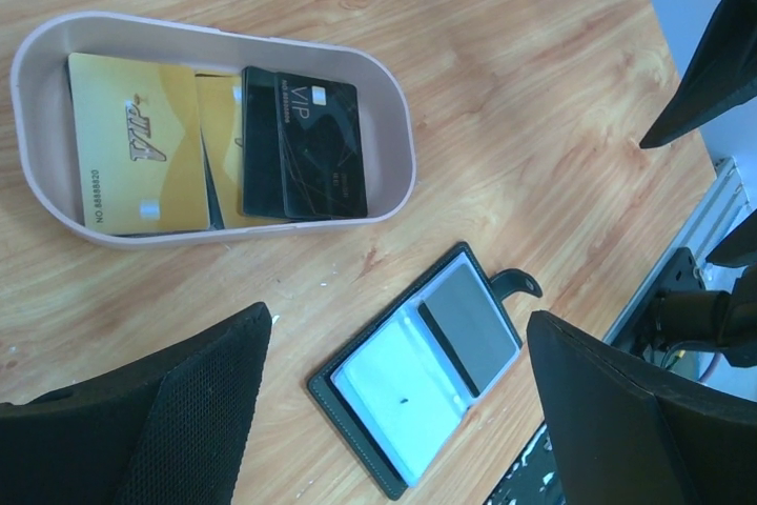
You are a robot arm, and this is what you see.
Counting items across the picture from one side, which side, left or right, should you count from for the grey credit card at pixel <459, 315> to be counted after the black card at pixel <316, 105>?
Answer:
left
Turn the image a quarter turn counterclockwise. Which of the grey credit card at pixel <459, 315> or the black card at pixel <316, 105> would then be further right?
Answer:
the grey credit card
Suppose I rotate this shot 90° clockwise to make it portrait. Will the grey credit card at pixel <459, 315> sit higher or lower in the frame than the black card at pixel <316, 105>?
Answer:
lower
